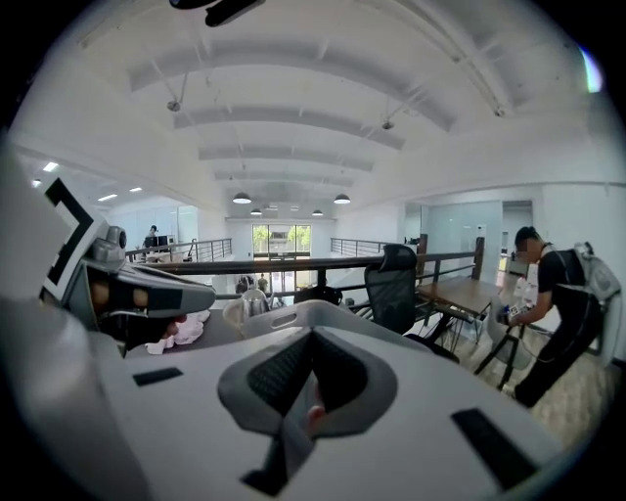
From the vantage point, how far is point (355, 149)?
357.9 cm

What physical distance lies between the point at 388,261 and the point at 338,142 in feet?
12.948

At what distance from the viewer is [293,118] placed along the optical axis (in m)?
2.478

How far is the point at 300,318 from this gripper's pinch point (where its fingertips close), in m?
0.342

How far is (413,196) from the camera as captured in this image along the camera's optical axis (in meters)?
3.243

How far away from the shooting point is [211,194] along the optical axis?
450.3 cm

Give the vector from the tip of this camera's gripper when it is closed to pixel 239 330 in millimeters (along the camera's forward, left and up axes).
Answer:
(466, 329, -299)

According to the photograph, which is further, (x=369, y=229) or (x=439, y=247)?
(x=369, y=229)

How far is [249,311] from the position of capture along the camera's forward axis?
1.843 ft

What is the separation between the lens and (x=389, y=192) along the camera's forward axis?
3.986 metres

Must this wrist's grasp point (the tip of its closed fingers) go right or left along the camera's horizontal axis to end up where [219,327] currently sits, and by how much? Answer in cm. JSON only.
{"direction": "left", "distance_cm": 44.7}

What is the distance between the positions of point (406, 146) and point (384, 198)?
163.0cm

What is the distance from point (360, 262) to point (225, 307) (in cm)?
87.6

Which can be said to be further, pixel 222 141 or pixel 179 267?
pixel 222 141

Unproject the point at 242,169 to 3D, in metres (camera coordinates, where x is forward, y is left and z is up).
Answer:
(4.310, 2.440, 2.766)

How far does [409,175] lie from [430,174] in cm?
64.8

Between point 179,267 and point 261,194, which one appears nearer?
point 179,267

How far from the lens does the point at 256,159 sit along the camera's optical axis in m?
3.934

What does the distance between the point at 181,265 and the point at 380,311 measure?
1263 mm

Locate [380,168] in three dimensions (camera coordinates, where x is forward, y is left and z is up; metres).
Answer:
(4.190, -2.164, 2.698)

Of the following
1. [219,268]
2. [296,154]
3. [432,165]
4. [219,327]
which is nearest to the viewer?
[219,327]

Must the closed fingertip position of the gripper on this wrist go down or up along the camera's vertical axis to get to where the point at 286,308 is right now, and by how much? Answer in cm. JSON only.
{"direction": "down", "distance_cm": 10.5}

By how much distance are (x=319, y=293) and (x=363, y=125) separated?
3820 mm

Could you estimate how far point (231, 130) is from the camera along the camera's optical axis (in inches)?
100.95

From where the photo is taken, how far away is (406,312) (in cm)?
89.0

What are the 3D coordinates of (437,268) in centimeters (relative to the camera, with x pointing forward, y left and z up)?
(136.7, -138.3, -19.0)

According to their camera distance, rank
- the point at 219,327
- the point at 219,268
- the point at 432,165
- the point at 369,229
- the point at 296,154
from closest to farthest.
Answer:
the point at 219,327, the point at 219,268, the point at 432,165, the point at 296,154, the point at 369,229
